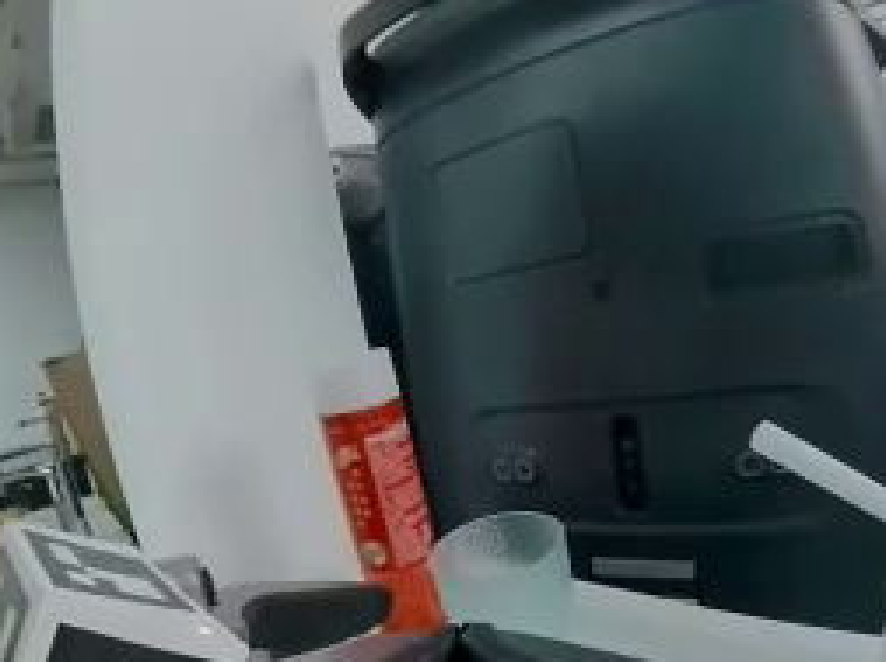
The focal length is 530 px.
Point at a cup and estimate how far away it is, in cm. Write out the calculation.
Pixel: (488, 590)
Edges: (435, 574), (569, 574)
Apparent span = 569 - 435 = 134 px
Actual span ≈ 7.3 cm
Depth = focal length * actual span / apparent span = 530 * 7.3 / 134 = 28.9 cm
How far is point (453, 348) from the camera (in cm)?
53.0
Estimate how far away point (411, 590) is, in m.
0.347
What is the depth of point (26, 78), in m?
2.040
